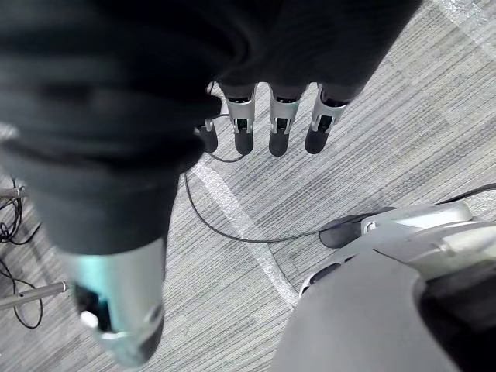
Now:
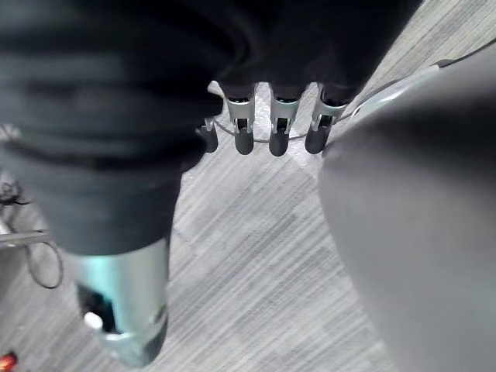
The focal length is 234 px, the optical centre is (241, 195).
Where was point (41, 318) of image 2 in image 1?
[19, 352]
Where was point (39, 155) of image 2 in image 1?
on the gripper
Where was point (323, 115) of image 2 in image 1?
on the gripper
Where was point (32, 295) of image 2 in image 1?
[14, 329]
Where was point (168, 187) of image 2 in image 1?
on the gripper
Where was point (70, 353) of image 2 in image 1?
out of view
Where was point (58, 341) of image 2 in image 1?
out of view
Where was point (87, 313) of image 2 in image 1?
on the gripper
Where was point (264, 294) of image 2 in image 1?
out of view
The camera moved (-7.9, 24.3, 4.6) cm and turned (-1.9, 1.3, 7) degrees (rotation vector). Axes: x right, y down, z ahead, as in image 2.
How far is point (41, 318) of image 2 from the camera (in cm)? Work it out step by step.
In image 1: (19, 352)
Lens distortion: too large to triangulate
Depth ≈ 87.4 cm
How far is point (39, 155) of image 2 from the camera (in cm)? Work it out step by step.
In image 1: it moves with the camera, so can't triangulate
Depth ≈ 4.7 cm
